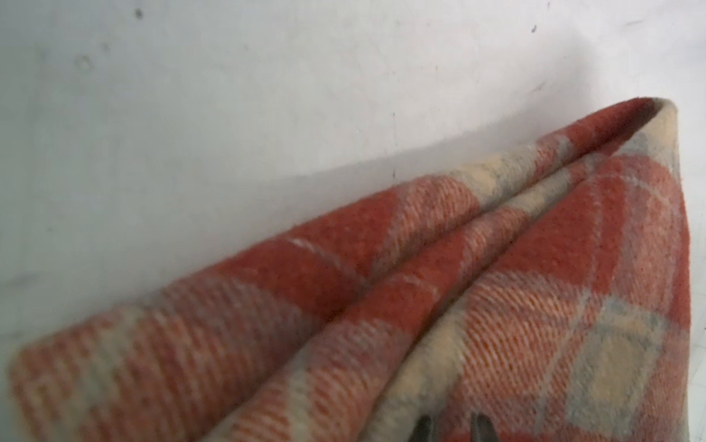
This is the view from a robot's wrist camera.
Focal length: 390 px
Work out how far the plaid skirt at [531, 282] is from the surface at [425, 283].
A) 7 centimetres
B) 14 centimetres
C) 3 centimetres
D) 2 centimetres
C) 3 centimetres
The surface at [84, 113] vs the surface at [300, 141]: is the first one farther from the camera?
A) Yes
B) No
B) No
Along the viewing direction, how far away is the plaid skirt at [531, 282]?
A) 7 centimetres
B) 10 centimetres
B) 10 centimetres
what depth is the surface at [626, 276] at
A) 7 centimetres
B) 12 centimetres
B) 12 centimetres
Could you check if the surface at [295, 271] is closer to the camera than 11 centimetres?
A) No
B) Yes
B) Yes
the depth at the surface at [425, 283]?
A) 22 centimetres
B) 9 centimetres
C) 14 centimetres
B) 9 centimetres
